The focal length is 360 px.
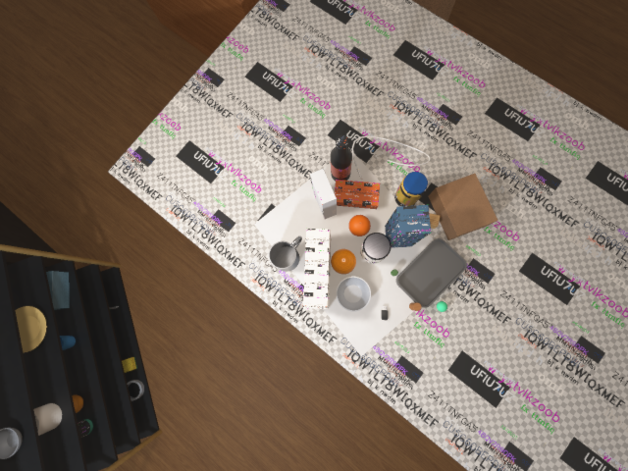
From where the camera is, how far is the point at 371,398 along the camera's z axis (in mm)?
1710

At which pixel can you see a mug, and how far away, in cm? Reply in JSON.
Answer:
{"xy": [285, 254], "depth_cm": 106.6}

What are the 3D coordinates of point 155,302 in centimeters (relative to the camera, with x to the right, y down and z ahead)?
(-81.5, 34.6, 185.6)

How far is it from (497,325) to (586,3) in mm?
2079

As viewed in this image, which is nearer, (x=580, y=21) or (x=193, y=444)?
(x=193, y=444)

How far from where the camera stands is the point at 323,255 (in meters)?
0.899

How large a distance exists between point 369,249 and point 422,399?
0.435 meters

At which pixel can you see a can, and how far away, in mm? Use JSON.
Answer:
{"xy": [375, 247], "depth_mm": 946}

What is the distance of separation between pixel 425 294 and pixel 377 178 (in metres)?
0.371

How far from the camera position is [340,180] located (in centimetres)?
105.5

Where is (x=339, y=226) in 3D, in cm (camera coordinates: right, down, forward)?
(7.5, -2.8, 107.5)

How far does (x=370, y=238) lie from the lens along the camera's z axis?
0.951 meters

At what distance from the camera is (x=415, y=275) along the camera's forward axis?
1.032 m

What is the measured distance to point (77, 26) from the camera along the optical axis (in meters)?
2.181

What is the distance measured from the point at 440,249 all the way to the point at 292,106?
63.5 centimetres

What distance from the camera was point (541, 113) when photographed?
1096 millimetres

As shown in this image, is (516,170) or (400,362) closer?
(400,362)

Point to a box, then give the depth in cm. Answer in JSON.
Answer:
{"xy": [317, 269], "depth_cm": 89.4}

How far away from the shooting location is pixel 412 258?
1044mm

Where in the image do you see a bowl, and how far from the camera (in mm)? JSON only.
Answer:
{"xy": [353, 293], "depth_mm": 1033}

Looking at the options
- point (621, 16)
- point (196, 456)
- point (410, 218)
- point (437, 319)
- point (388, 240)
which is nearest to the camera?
point (410, 218)
